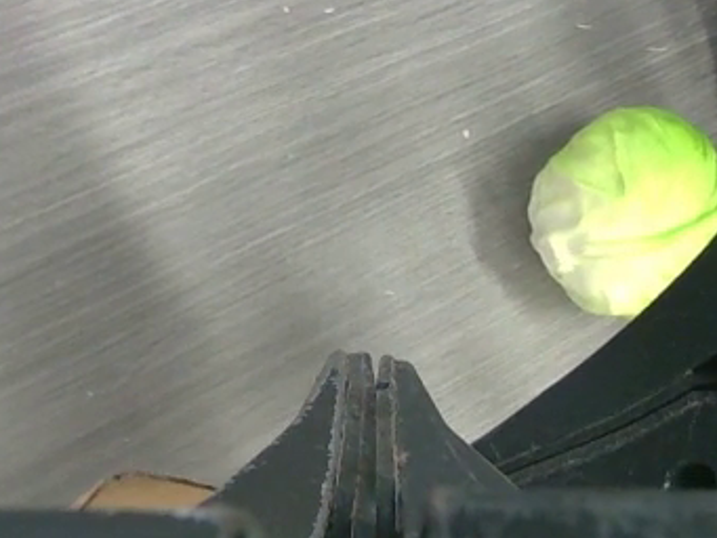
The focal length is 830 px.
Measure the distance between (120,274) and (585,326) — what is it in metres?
0.238

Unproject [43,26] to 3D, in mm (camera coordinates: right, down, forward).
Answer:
(-137, -106, 364)

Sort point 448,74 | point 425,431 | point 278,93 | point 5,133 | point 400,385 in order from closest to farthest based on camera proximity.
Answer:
1. point 425,431
2. point 400,385
3. point 5,133
4. point 278,93
5. point 448,74

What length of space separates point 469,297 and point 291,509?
344 mm

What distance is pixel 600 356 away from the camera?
0.150m

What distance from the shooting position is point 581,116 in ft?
1.453

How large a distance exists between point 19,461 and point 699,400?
0.999 feet

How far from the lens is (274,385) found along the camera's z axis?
38.7cm

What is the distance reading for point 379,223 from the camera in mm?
406

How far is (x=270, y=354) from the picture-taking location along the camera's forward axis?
1.270 ft

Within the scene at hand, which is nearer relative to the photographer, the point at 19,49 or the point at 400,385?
the point at 400,385

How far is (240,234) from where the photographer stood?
386 millimetres

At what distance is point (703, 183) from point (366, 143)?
158 mm

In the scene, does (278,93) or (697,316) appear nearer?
(697,316)

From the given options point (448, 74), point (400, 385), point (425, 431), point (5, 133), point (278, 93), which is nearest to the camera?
point (425, 431)

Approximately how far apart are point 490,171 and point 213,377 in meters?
0.173

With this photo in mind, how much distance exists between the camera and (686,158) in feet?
1.196

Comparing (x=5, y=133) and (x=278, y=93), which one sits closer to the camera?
(x=5, y=133)

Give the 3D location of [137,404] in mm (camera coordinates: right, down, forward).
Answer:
(-97, 60, 368)

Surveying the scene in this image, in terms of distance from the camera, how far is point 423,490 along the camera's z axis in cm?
8.5

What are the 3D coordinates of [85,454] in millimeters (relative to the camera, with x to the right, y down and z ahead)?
(-118, 81, 361)

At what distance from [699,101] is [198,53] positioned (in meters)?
0.281

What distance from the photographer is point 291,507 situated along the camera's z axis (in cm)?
8.1
